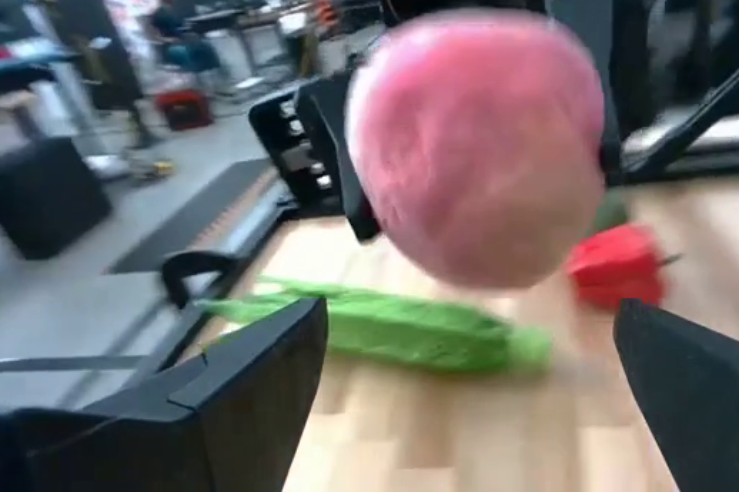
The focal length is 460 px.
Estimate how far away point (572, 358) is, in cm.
36.6
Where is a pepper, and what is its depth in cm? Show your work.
Pixel: (612, 263)
Endpoints: (568, 274), (661, 261)
Apparent size = √((661 − 568)² + (274 − 261)²) = 94 px
Physical size ≈ 7.4 cm
Distance = focal length × physical size / apparent size = 460 × 7.4 / 94 = 36.2 cm
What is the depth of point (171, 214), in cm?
288.1
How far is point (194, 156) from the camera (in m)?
3.818
